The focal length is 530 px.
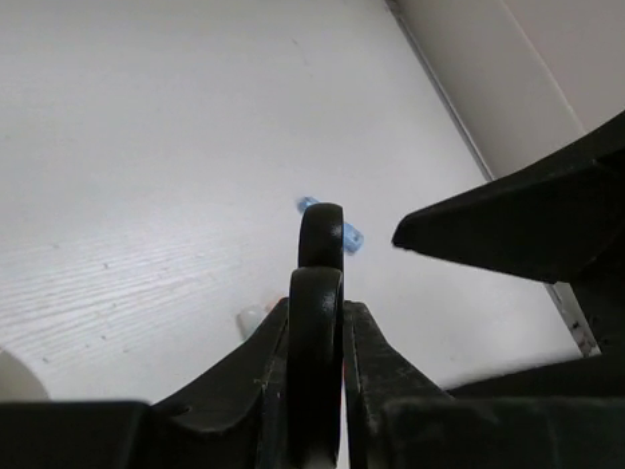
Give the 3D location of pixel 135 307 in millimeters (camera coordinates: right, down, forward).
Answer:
(-147, 61, 445)

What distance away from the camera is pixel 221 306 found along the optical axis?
0.488m

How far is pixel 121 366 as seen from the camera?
16.42 inches

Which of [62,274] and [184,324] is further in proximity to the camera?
[184,324]

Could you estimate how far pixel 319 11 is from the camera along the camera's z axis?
31.36 inches

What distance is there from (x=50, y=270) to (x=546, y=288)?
69.4cm

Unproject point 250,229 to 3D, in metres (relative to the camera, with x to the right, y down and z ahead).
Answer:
(-0.063, -0.005, 0.544)

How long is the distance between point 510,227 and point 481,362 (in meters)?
0.525

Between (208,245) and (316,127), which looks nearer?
(208,245)

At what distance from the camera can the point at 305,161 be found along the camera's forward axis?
635mm

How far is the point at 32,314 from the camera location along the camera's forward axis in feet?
1.318

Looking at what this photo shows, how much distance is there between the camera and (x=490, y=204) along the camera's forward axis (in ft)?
0.525

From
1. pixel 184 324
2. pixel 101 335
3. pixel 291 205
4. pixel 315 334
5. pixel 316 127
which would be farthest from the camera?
pixel 316 127

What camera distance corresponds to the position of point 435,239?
17.0cm

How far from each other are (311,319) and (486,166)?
81.5cm

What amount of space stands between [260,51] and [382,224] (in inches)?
10.61

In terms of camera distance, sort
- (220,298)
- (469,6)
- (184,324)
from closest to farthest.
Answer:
(184,324)
(220,298)
(469,6)

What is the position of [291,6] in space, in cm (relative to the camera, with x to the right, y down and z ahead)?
(-3.0, -32.7, 76.2)

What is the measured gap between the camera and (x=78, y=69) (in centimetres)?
52.1

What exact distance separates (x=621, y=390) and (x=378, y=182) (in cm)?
59.1

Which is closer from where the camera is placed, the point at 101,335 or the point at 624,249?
the point at 624,249

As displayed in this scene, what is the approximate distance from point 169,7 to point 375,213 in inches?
13.52

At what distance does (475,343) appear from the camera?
653 mm
